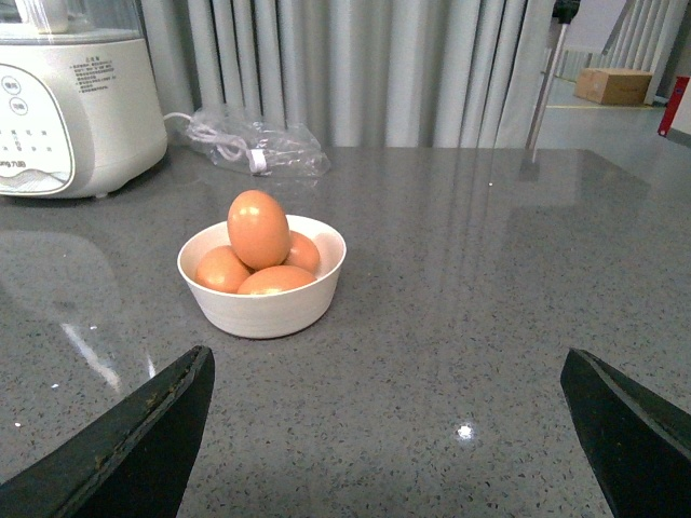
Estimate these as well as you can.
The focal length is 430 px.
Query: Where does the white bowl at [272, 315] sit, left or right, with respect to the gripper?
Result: left
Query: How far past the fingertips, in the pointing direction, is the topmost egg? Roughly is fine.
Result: around 0.19 m
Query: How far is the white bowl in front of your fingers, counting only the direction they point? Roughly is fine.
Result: around 0.15 m
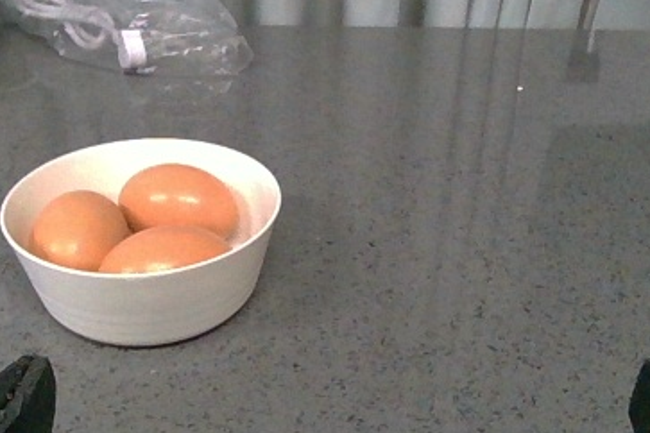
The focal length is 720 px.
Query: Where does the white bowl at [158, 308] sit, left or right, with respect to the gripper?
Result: left
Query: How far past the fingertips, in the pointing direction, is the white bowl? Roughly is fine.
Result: around 0.14 m
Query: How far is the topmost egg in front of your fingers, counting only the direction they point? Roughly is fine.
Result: around 0.22 m
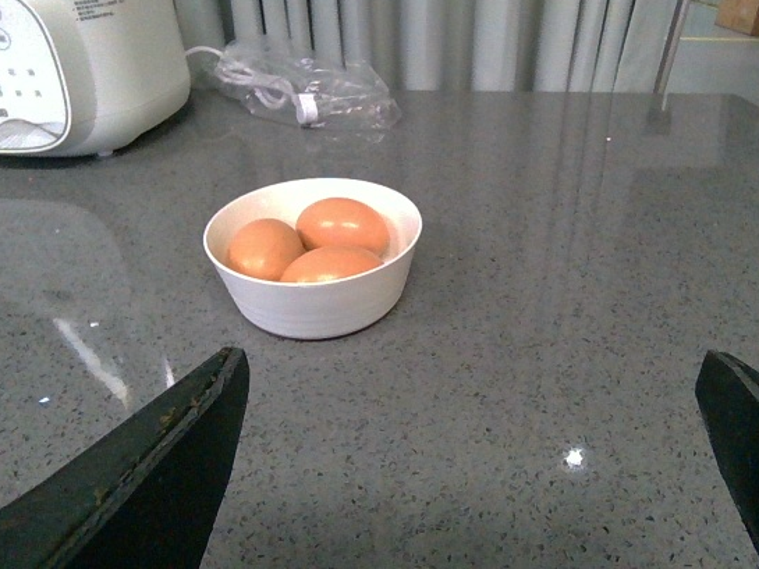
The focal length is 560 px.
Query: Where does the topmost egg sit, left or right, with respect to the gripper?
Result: left
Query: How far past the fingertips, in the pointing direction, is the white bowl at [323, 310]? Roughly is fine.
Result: around 0.14 m
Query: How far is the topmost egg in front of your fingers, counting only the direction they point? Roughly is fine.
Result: around 0.22 m
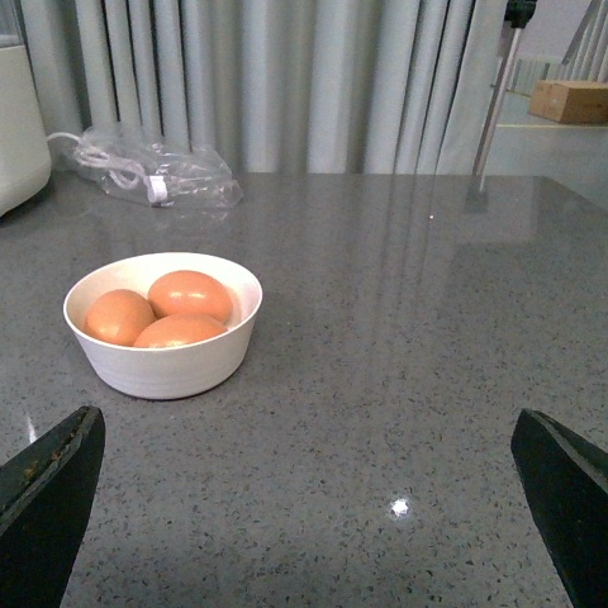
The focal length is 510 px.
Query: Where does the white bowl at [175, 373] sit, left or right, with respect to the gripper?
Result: left
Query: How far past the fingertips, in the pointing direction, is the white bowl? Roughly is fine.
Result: around 0.14 m
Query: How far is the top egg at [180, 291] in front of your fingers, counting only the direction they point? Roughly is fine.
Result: around 0.22 m
